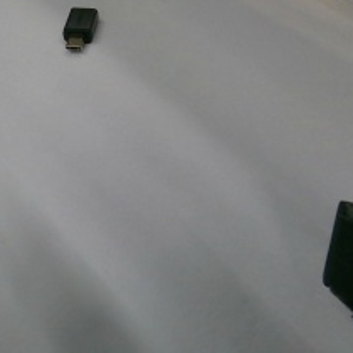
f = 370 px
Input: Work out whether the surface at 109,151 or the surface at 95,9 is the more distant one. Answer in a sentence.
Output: For the surface at 109,151 versus the surface at 95,9, the deeper object is the surface at 95,9.
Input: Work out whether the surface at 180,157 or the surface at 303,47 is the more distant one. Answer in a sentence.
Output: For the surface at 180,157 versus the surface at 303,47, the deeper object is the surface at 303,47.
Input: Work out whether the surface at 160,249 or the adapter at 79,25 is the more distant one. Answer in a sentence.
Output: For the surface at 160,249 versus the adapter at 79,25, the deeper object is the adapter at 79,25.
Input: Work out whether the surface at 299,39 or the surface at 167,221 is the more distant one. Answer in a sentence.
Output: For the surface at 299,39 versus the surface at 167,221, the deeper object is the surface at 299,39.
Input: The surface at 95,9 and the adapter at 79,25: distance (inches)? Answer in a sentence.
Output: A string stretched from the surface at 95,9 to the adapter at 79,25 would measure 0.6 in.
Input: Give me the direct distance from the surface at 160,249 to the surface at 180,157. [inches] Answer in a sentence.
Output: The surface at 160,249 and the surface at 180,157 are 1.6 in apart.
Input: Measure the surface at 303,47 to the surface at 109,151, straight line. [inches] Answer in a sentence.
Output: Measured in 3D, the distance from the surface at 303,47 to the surface at 109,151 is 4.3 in.
